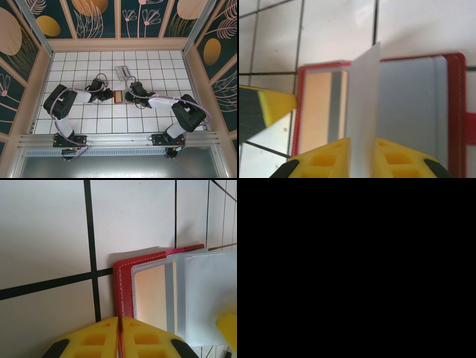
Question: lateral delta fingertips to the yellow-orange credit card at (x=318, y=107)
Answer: Left 0.041 meters

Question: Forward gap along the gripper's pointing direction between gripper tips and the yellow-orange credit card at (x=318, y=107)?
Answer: 0.055 meters

